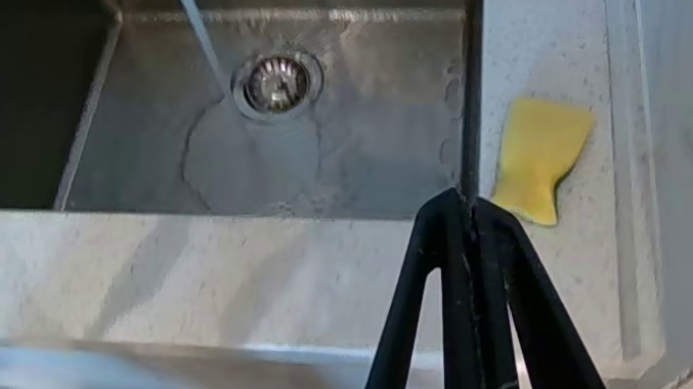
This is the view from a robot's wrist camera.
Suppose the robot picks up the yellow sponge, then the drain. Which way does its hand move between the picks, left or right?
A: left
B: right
A
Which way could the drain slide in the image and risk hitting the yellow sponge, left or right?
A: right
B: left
A
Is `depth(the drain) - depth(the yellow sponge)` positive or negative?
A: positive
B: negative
A
